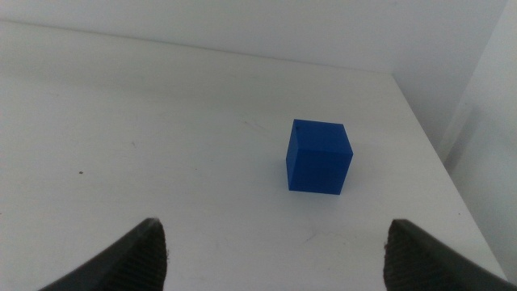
Moving straight along its axis, the tool tip reaches the level of the blue cube after 20.7 cm.
The blue cube is positioned to the gripper's right.
